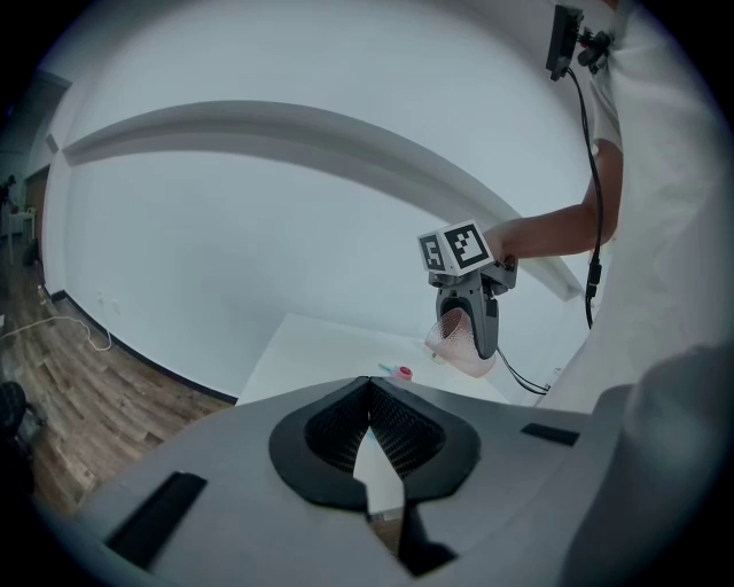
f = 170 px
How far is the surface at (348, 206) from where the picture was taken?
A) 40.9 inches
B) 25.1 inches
B) 25.1 inches
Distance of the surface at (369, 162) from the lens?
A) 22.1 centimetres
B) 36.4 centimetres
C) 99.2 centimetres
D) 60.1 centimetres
D) 60.1 centimetres
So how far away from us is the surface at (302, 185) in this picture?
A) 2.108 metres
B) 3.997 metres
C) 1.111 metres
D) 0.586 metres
D) 0.586 metres
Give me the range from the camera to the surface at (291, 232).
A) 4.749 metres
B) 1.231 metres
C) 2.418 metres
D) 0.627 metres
D) 0.627 metres
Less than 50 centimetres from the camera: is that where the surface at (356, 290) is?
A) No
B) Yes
A) No
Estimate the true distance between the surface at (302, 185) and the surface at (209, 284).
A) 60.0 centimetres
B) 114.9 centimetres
A) 60.0 centimetres
